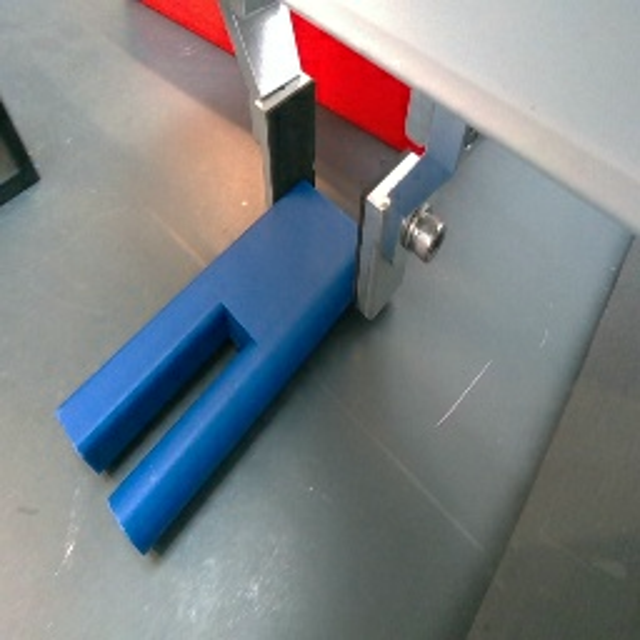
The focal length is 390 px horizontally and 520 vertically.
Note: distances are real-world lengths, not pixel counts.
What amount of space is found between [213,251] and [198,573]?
0.090 m

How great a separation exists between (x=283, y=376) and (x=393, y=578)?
0.056 metres

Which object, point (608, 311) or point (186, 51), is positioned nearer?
point (608, 311)

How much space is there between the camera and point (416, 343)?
5.51 inches

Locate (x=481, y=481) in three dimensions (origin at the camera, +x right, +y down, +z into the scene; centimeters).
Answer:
(5.2, 3.7, 11.9)

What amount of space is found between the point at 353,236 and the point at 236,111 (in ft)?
0.312

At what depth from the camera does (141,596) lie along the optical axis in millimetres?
102

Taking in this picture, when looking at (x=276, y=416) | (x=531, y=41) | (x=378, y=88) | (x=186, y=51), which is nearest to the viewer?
(x=531, y=41)

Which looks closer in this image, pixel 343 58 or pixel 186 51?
pixel 343 58

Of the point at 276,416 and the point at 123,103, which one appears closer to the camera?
the point at 276,416

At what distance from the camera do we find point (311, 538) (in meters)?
0.110

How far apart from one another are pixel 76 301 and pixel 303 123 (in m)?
0.099

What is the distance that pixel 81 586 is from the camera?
0.338ft

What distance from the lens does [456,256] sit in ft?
0.523

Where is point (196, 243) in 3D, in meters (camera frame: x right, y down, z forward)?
(-0.047, -0.023, 0.159)

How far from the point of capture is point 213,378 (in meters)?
0.134

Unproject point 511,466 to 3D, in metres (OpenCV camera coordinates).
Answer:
(0.062, 0.034, 0.121)

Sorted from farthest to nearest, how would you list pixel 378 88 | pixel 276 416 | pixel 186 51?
pixel 186 51, pixel 378 88, pixel 276 416

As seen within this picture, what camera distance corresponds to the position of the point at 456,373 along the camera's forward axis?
5.32 inches

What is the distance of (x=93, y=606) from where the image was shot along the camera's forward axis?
101 millimetres

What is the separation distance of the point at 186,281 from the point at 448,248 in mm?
106

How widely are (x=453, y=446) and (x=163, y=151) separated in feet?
0.522

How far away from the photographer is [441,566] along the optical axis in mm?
108
